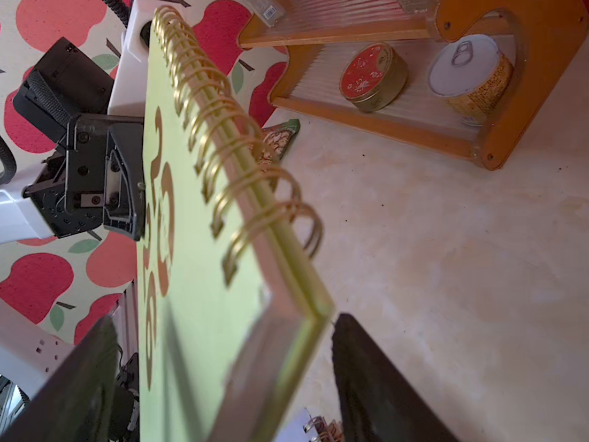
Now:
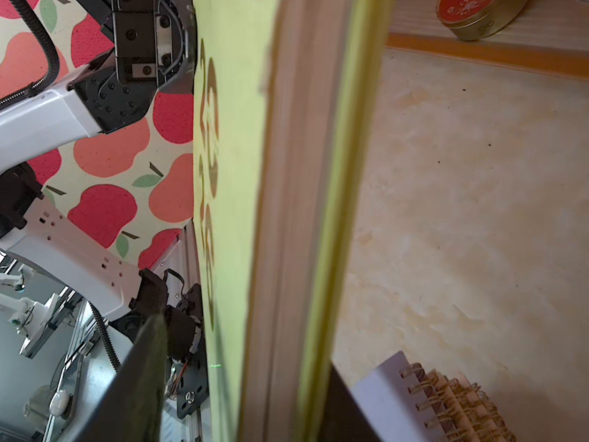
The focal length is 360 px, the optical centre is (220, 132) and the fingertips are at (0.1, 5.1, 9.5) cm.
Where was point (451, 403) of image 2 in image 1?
out of view
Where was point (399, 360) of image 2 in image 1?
[303, 416]
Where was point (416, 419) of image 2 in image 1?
out of view
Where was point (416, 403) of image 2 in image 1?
out of view
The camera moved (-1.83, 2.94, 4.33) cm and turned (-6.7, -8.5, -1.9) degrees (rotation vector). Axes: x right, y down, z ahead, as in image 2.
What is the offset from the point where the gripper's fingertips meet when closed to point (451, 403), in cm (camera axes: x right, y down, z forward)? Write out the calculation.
Match in image 1: out of view, so can't triangulate
Depth: about 21.8 cm
Right of the camera: about 14.0 cm
Down from the camera: about 15.3 cm
Offset = (right, down, depth) - fingertips = (14.0, 15.3, 21.8) - (0.1, 5.1, 9.5) = (13.9, 10.2, 12.3) cm
Between the fingers? no
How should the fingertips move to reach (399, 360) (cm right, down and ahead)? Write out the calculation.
Match in image 1: (303, 416)
Lens distortion: small
Corrected for the turn = (303, 416) rotated by (6.7, 8.5, 1.9) degrees = (344, 366)
Parallax in x = 344 - 399 = -55 px
Pixels from centre = 344 - 220 = 124 px
Depth = (focal length * move right - pixels from centre * move ahead) / parallax = (360 * (-1.83) - 124 * 4.33) / (-55) = (-658.8 - 536.92) / (-55) = -1195.72 / (-55) = 21.7 cm
Right of the camera: about 10.8 cm
Down from the camera: about 12.8 cm
Offset = (right, down, depth) - fingertips = (10.8, 12.8, 21.7) - (0.1, 5.1, 9.5) = (10.7, 7.7, 12.2) cm
Between the fingers? no
